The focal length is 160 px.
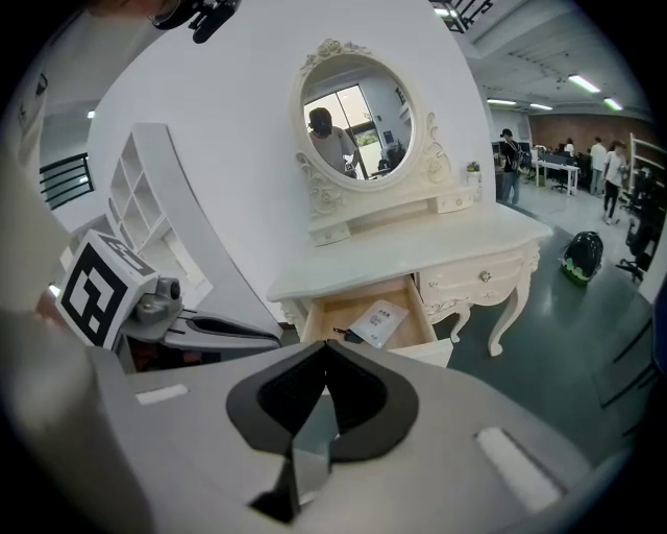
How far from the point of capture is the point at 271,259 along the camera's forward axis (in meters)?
0.952

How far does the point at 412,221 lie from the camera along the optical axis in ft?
1.924

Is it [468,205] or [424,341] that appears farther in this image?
[468,205]

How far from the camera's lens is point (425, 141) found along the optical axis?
1.623ft

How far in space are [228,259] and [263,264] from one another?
0.266 m

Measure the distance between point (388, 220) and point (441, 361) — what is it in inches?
23.28

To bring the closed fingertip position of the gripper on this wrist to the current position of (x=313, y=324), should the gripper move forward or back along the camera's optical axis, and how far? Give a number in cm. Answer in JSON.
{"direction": "forward", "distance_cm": 33.2}

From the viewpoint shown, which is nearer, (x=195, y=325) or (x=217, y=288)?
(x=195, y=325)

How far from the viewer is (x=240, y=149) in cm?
62.1

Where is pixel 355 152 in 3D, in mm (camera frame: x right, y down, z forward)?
(103, -484, 594)

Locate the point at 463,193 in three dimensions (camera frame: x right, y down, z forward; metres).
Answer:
(0.512, -0.277, 0.477)

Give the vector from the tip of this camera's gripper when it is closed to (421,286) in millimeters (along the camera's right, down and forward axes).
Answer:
(269, 11, 316)

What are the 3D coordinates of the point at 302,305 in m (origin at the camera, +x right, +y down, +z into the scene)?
(-0.107, 0.148, 0.557)

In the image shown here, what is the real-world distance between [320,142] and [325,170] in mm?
130

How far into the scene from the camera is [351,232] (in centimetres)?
68.0

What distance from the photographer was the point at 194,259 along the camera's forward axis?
0.739 metres

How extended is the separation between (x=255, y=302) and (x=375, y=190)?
1.116m

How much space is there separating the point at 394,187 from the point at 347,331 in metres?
0.607

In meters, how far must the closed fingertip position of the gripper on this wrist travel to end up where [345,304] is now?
0.439

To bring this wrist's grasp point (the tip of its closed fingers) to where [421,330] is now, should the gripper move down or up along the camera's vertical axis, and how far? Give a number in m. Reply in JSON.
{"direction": "down", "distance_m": 0.108}

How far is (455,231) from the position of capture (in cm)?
42.6

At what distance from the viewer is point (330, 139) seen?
1.868 feet

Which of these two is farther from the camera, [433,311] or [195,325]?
[433,311]

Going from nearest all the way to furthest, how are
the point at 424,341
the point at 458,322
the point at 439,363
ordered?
the point at 439,363
the point at 424,341
the point at 458,322

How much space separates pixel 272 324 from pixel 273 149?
4.100 feet

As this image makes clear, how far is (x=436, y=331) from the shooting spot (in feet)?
2.807

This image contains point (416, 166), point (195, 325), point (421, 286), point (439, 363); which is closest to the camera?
point (195, 325)
